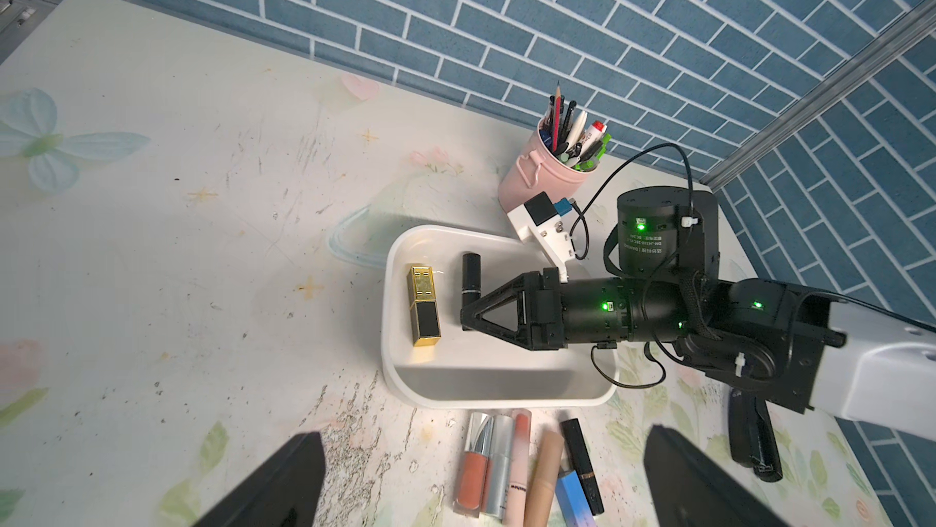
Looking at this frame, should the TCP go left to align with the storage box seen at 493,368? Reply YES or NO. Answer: NO
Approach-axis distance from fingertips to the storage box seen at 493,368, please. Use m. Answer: Approx. 0.21m.
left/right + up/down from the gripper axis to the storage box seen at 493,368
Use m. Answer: 0.01m right and 0.20m down.
